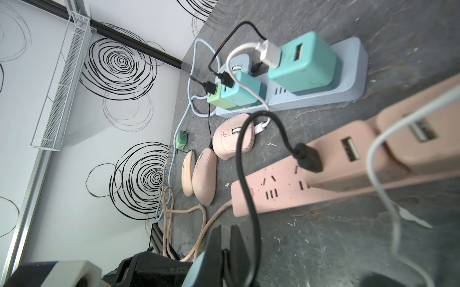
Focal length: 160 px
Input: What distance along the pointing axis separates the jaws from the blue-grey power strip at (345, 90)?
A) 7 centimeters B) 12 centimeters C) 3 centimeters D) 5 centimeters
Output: A)
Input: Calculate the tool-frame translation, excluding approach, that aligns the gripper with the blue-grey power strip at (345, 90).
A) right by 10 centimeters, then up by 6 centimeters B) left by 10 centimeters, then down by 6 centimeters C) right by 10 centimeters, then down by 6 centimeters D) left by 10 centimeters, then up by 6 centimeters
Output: A)
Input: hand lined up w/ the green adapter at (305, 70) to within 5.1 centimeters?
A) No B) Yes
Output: A)
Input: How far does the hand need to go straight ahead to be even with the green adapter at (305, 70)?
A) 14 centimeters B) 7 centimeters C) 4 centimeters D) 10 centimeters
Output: B)
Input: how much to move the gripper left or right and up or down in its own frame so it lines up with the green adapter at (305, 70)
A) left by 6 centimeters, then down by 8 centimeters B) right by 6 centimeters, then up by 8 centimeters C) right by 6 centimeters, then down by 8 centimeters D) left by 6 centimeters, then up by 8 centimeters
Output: B)
